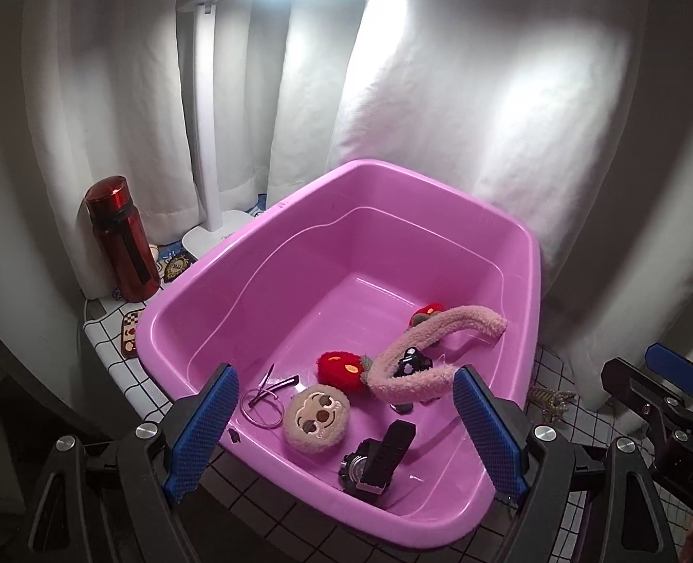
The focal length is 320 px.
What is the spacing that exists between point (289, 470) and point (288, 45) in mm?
471

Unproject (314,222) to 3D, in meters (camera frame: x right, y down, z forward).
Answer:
(-0.034, -0.062, 0.325)

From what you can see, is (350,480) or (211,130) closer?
(350,480)

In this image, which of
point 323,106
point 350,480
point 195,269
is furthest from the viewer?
point 323,106

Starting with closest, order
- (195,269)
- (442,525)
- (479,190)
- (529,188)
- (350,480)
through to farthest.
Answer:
1. (442,525)
2. (195,269)
3. (350,480)
4. (529,188)
5. (479,190)

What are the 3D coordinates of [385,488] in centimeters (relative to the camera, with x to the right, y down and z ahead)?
(3.3, 17.4, 22.5)

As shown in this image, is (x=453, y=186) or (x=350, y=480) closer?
(x=350, y=480)

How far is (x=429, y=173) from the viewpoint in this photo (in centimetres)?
40.3

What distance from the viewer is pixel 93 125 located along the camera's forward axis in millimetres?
278

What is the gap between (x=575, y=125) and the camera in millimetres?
224

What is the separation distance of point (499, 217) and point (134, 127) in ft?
1.58

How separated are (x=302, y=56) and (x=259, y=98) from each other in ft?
0.39

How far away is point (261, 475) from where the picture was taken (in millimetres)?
126

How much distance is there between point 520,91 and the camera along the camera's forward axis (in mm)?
269

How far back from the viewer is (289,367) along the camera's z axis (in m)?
0.35

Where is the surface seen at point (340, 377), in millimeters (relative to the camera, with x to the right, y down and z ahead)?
(-6, 99, 318)

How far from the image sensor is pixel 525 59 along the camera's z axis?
245 millimetres

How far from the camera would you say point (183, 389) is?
146 mm

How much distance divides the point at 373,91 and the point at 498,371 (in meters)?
0.31

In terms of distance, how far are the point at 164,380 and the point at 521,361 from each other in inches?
8.90

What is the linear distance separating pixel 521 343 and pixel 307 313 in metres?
0.26

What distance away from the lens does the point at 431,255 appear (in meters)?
0.40

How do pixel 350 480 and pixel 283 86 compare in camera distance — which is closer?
pixel 350 480
